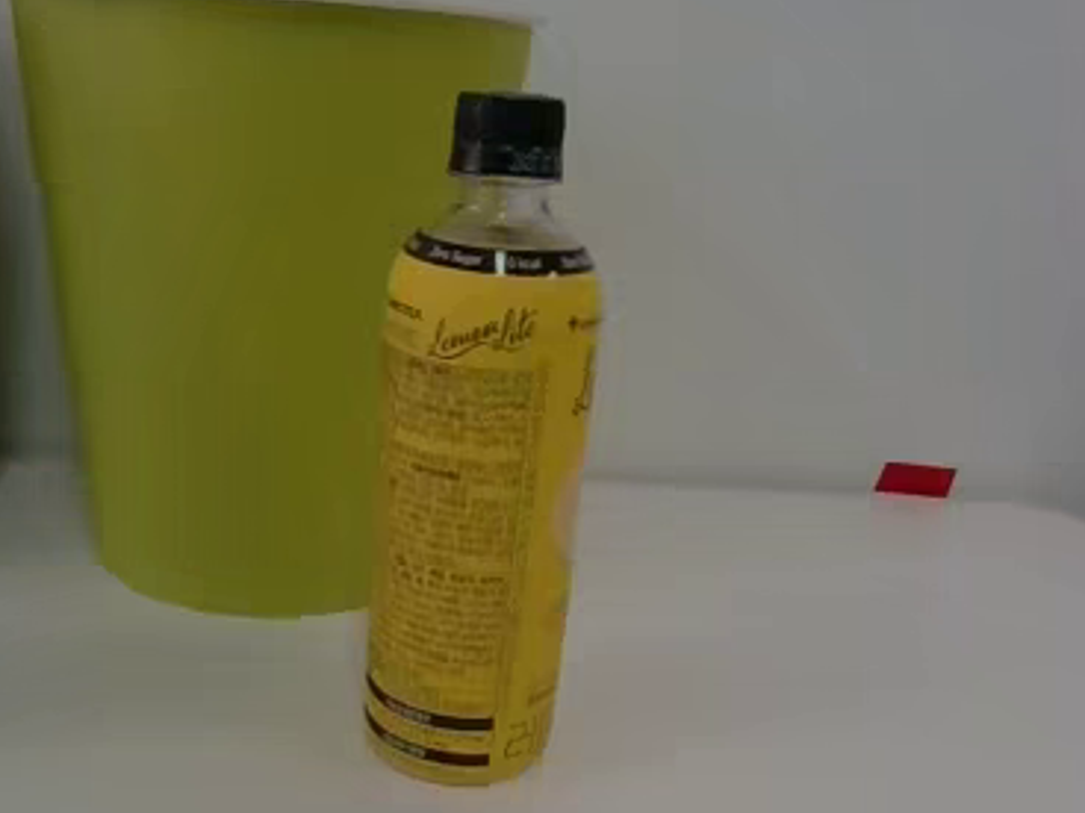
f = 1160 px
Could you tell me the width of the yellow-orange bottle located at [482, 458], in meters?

0.059

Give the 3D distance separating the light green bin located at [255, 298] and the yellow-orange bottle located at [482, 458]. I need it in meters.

0.130

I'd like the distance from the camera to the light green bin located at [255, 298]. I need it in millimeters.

404

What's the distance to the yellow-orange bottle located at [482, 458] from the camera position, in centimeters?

32.0

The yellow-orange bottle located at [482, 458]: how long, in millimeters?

204

